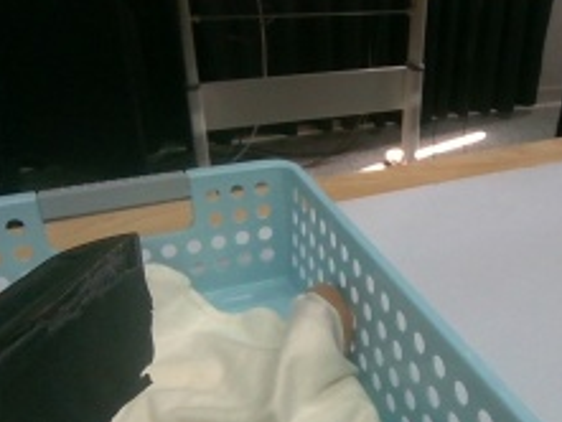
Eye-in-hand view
Q: Point to any basket wall.
A: column 441, row 400
Q: Camera-wise, the point at column 166, row 385 or the point at column 293, row 85, which is closer?
A: Between the point at column 166, row 385 and the point at column 293, row 85, the one more in the foreground is the point at column 166, row 385.
